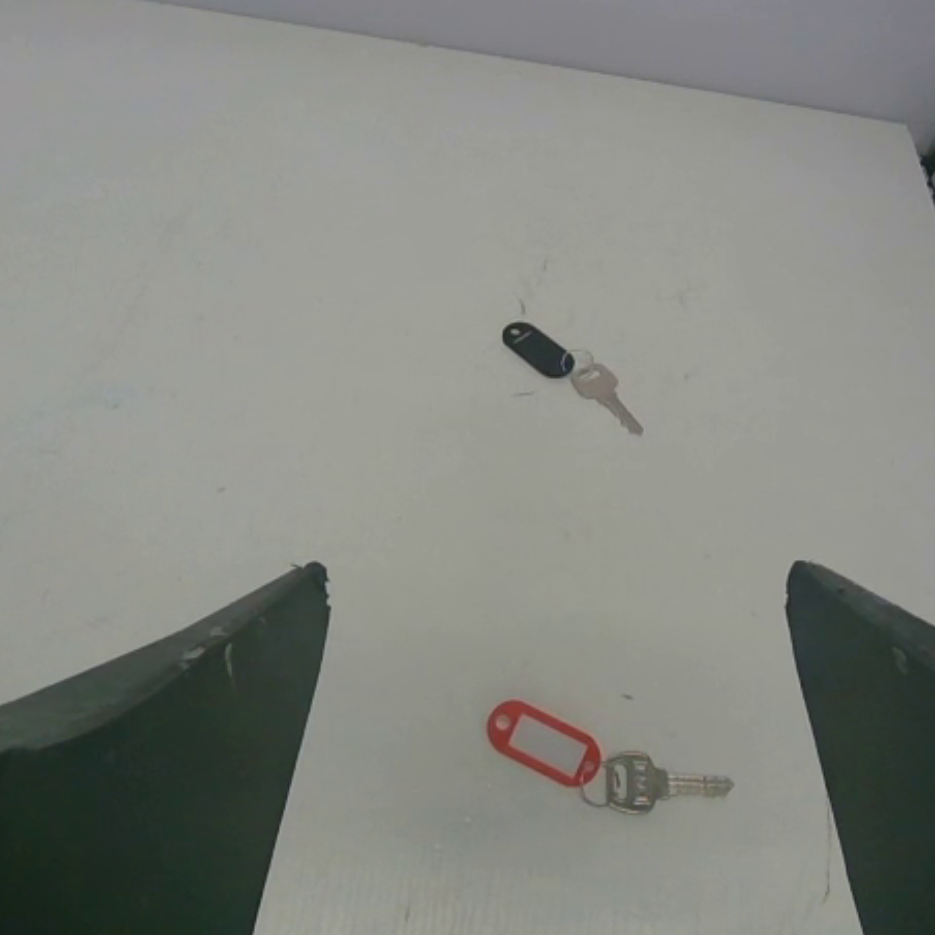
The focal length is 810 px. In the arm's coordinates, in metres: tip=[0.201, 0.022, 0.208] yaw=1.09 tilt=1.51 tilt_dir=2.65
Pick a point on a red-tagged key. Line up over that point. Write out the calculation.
Red-tagged key: pixel (526, 735)
Spot straight below the gripper: (496, 835)
Gap right in the picture ≈ 0.011 m
Gap up in the picture ≈ 0.038 m
Picture right, in the arm's axes = (cos(yaw), sin(yaw)) = (cos(1.09), sin(1.09)) = (0.462, 0.887)
Picture up, in the arm's axes = (-sin(yaw), cos(yaw)) = (-0.887, 0.462)
Move = gap right · picture right + gap up · picture up = 0.011 · (0.462, 0.887) + 0.038 · (-0.887, 0.462) = (-0.029, 0.027) m
New position = tip + move = (0.201, 0.022) + (-0.029, 0.027) = (0.172, 0.049) m
Length of the move = √((-0.029)² + 0.027²) = 0.040 m
Lined up to begin with (within 0.02 m)? 0.040 ≥ 0.02, so no
